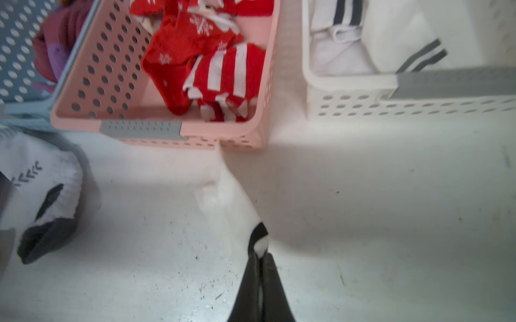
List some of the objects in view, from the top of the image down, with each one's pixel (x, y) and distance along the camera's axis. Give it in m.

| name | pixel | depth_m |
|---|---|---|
| purple sock | [58, 55] | 0.211 |
| red snowflake sock | [169, 59] | 0.223 |
| pink plastic basket | [106, 91] | 0.220 |

